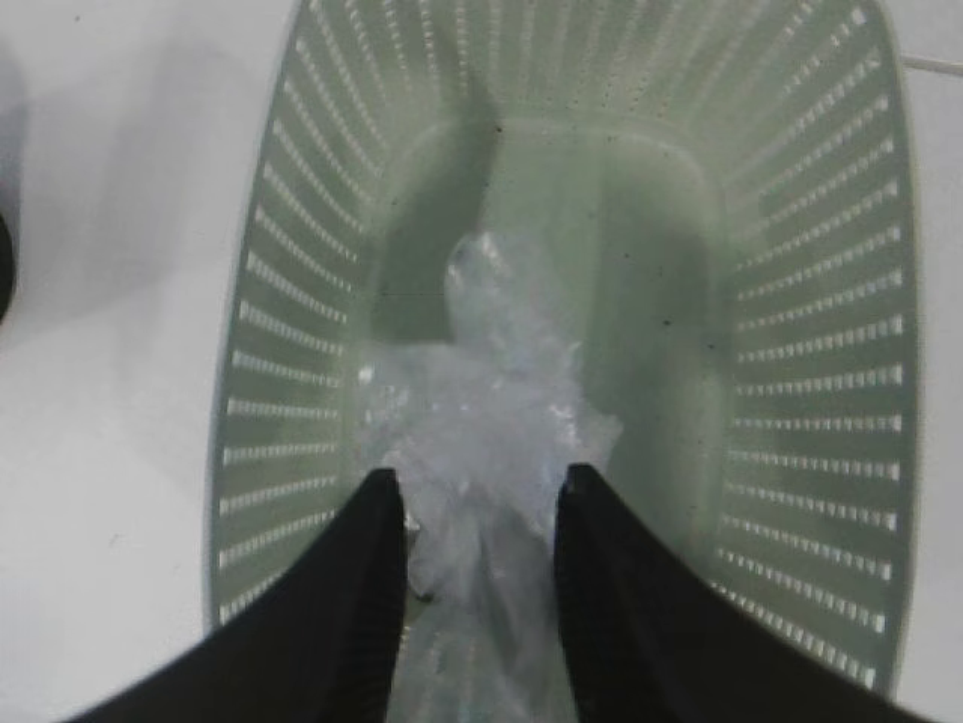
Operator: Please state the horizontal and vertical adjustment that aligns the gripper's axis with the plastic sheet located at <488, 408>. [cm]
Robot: Right: 0.6 centimetres, down: 5.4 centimetres.
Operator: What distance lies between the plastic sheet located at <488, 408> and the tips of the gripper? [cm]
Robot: Approximately 13.0 centimetres.
